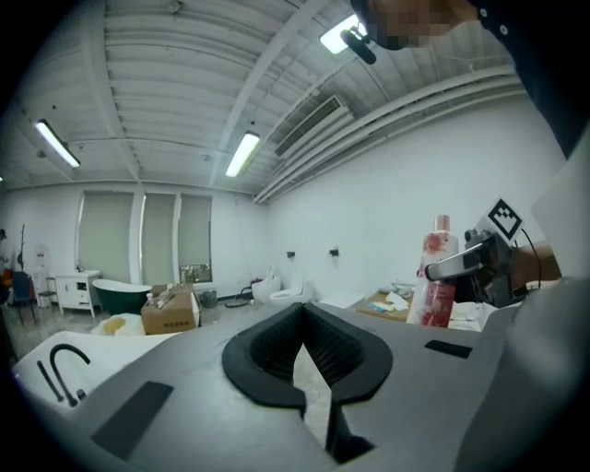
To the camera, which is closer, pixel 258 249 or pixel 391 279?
pixel 391 279

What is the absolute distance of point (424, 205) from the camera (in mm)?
1311

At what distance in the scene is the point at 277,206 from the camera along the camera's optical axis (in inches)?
150.57

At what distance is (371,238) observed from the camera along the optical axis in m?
1.847

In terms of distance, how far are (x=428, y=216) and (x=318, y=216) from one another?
5.867 ft

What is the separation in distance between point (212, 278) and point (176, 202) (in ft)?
7.136

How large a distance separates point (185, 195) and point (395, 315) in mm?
4606

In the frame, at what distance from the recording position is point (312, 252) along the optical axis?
107.82 inches

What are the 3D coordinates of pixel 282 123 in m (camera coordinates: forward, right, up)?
(1.662, -0.232, 1.604)

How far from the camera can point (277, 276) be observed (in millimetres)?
3399

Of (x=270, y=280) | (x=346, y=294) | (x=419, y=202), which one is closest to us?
(x=419, y=202)

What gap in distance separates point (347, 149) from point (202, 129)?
236.9 cm

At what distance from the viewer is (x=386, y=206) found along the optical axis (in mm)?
1684

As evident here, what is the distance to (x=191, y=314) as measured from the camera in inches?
60.91

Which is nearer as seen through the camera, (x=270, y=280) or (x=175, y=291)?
(x=175, y=291)

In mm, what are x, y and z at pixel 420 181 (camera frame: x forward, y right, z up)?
(1326, 1498, 671)

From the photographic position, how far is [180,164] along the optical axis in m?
2.272

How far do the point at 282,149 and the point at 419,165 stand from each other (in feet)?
6.661

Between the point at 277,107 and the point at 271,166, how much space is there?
152.0 centimetres

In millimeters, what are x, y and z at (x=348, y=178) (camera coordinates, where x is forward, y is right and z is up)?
(2154, 816, 953)

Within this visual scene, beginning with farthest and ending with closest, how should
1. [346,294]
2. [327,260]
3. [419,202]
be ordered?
[327,260]
[346,294]
[419,202]

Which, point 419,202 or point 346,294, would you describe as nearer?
point 419,202

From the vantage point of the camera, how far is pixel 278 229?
374.3 cm
